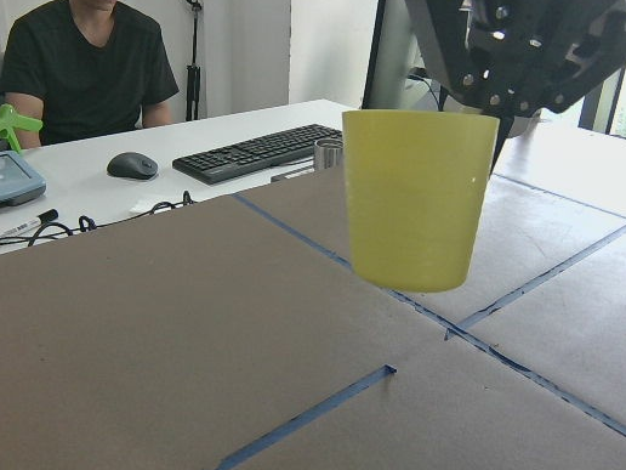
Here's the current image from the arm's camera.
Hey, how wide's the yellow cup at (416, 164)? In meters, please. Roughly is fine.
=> roughly 0.06 m
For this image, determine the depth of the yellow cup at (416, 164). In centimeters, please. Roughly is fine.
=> Looks like 25 cm.
